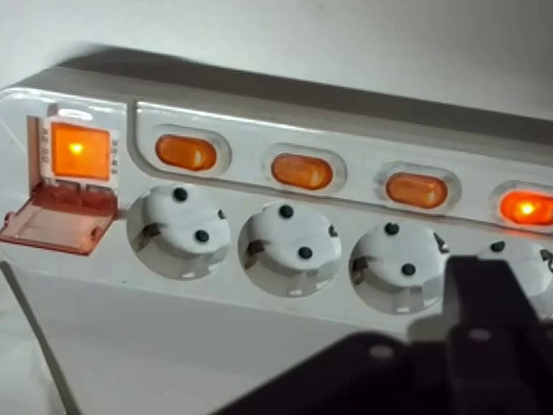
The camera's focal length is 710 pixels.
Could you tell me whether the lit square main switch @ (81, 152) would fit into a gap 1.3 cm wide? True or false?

False

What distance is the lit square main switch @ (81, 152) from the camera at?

26.0 cm

